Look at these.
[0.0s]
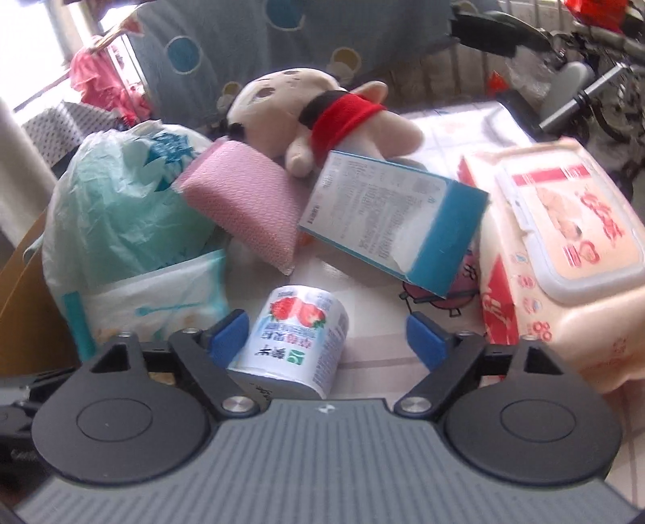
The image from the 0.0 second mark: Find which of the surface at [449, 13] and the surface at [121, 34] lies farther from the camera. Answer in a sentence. Depth comparison of the surface at [449, 13] and the surface at [121, 34]: the farther is the surface at [121, 34].
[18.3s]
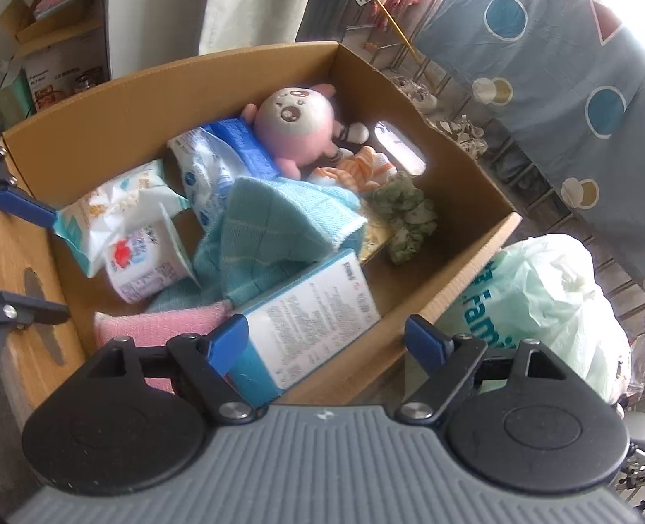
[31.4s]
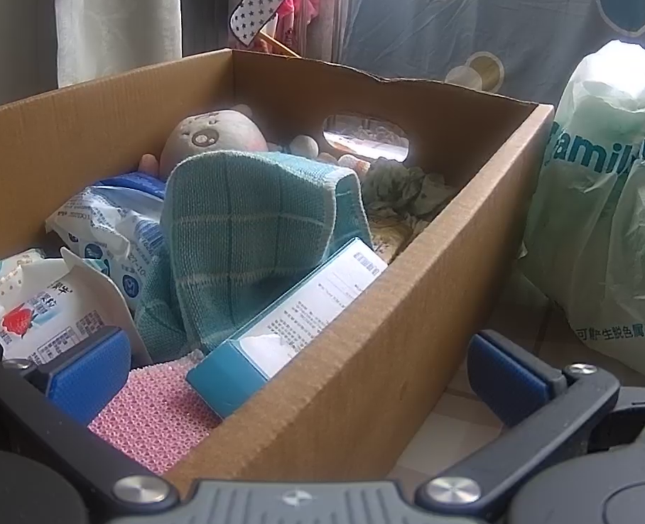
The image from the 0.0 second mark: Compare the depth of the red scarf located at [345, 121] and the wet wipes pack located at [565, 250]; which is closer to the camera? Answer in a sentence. Of the red scarf located at [345, 121] and the wet wipes pack located at [565, 250], the one in front from the camera's view is the wet wipes pack.
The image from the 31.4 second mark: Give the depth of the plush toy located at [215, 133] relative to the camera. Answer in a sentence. The scene depth at the plush toy located at [215, 133] is 377 mm.
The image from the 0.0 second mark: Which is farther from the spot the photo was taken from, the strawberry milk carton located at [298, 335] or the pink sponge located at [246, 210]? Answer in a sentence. Comparing the strawberry milk carton located at [298, 335] with the pink sponge located at [246, 210], the object at greater depth is the pink sponge.
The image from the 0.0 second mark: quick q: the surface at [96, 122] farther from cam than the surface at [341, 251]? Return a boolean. True
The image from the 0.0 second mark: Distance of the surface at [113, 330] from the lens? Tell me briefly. The surface at [113, 330] is at a depth of 159 mm.
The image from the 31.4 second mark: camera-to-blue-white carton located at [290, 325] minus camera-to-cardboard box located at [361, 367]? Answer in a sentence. Behind the cardboard box located at [361, 367], at a greater camera distance, sits the blue-white carton located at [290, 325], by 102 mm.
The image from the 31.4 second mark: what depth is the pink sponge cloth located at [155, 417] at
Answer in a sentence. The image puts the pink sponge cloth located at [155, 417] at a depth of 202 mm.
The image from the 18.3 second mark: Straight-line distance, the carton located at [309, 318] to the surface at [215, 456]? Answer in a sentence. The vector from the carton located at [309, 318] to the surface at [215, 456] has a length of 205 mm.
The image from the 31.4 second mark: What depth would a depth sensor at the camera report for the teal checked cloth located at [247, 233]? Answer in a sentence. The teal checked cloth located at [247, 233] has a depth from the camera of 263 mm.
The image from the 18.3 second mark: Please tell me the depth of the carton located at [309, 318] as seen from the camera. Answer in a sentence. From the lens, the carton located at [309, 318] is about 249 mm away.
